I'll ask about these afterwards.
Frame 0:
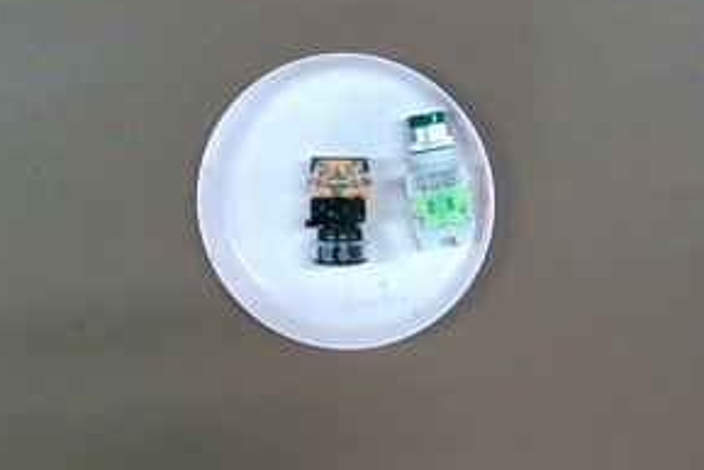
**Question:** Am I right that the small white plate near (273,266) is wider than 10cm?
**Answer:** Yep

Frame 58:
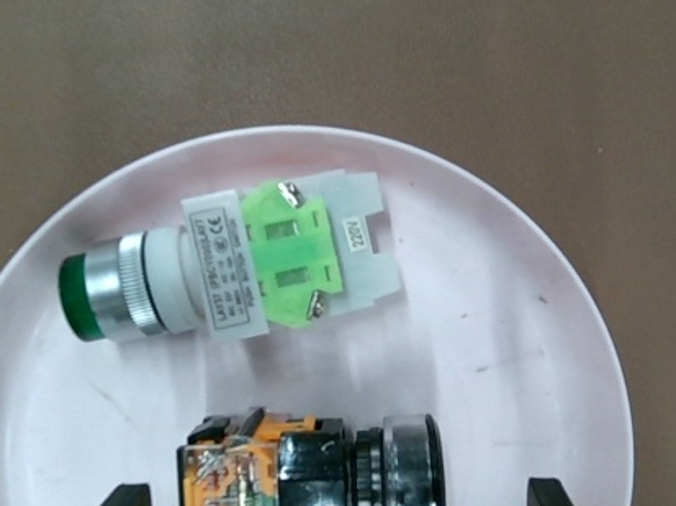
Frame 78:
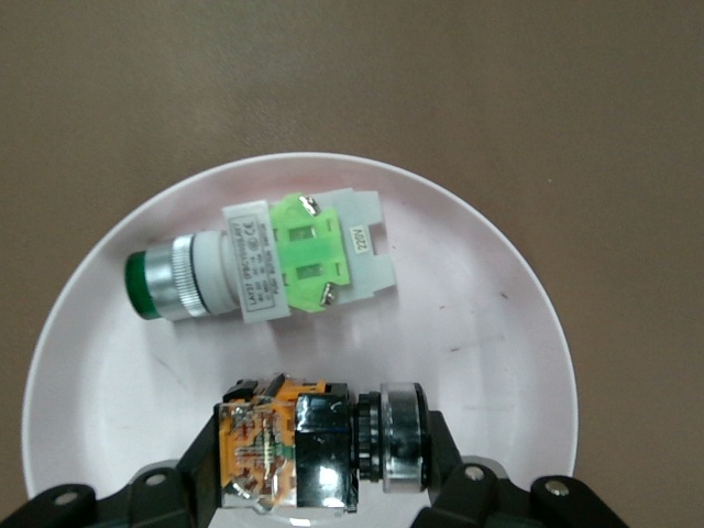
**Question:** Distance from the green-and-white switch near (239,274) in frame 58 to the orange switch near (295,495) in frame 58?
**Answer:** Around 5.7cm, point to point.

